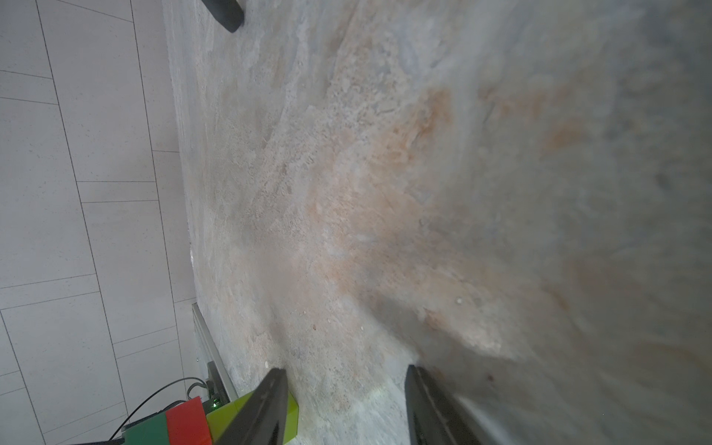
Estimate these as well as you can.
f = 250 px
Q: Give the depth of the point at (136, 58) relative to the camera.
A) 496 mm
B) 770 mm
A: A
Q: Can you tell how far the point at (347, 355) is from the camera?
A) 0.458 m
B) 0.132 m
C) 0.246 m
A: B
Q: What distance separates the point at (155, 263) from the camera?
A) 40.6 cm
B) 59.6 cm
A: B
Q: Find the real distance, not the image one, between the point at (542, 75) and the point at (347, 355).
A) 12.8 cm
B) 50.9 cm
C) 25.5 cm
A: A
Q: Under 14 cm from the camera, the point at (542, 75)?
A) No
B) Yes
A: B
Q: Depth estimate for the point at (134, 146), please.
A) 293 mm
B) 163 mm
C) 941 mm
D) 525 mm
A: D
